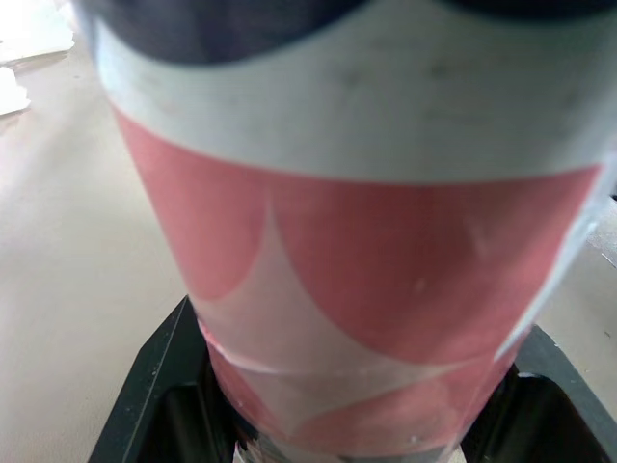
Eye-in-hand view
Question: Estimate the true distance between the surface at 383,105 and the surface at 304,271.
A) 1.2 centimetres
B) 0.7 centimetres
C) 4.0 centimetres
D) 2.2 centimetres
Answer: D)

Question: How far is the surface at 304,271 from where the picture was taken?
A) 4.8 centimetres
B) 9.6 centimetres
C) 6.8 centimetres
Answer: A)

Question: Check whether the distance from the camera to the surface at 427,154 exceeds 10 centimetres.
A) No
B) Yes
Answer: A)

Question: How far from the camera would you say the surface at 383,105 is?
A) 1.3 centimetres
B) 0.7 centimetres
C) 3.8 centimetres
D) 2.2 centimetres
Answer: C)

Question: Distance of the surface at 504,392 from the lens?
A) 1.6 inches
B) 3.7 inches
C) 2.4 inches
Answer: C)

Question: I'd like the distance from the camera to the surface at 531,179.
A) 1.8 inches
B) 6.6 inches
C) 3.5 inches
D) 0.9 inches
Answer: A)

